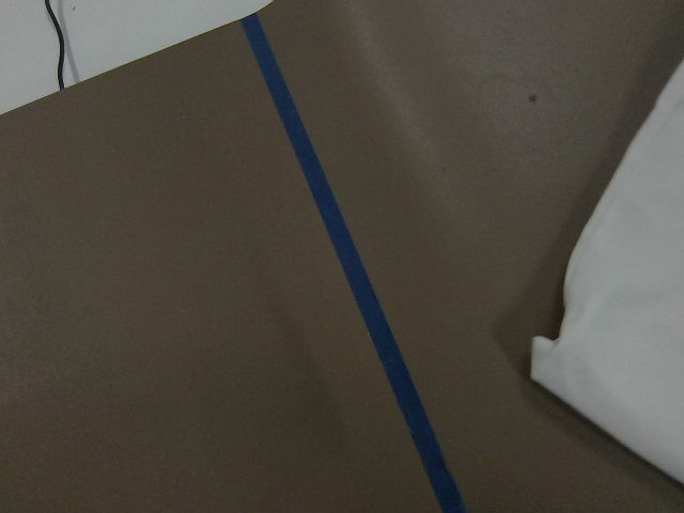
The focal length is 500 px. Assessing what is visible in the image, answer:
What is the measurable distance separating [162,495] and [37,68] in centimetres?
37.6

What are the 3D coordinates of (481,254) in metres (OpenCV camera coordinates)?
(0.069, -0.002, 0.248)

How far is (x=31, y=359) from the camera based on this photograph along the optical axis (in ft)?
0.843

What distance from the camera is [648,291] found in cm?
23.6

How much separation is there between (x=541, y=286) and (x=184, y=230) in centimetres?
18.5

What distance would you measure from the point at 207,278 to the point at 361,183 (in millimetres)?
95

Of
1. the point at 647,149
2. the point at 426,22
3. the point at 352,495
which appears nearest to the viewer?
the point at 352,495

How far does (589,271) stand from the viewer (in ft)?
0.790

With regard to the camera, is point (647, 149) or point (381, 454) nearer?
point (381, 454)

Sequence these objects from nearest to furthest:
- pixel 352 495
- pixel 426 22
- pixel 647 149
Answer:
1. pixel 352 495
2. pixel 647 149
3. pixel 426 22

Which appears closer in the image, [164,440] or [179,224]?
[164,440]

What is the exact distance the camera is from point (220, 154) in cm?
27.4

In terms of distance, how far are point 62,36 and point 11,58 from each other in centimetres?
5.0

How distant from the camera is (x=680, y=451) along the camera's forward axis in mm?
219

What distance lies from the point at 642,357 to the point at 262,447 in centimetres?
18.3

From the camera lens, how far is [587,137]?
0.847 feet

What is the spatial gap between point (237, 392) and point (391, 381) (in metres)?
0.075

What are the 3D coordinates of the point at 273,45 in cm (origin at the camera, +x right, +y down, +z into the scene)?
(-4.0, -12.4, 28.7)

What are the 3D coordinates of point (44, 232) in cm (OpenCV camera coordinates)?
(-16.4, -1.5, 27.3)

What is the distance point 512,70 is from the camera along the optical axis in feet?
0.891

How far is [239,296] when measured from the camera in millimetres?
255

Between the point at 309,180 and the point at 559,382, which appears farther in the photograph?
the point at 309,180

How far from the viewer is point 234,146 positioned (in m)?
0.275
